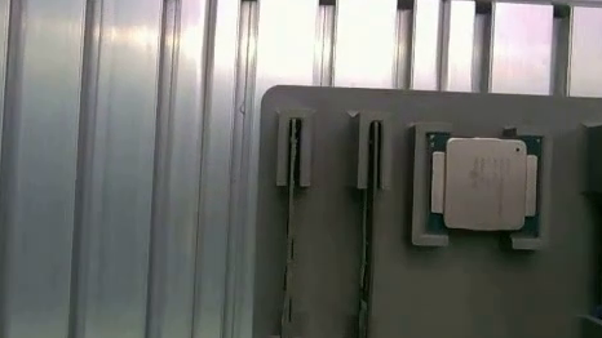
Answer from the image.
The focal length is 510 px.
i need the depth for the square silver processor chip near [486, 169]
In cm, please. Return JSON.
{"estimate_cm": 23.5}
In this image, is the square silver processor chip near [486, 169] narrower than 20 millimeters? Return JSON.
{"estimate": false}
